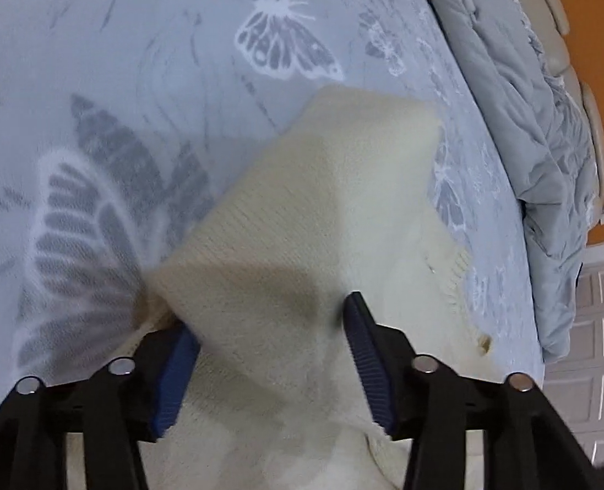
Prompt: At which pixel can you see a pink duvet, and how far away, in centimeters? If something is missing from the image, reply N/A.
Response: N/A

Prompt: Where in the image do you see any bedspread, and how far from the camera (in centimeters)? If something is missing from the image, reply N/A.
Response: (55, 75), 9.5 cm

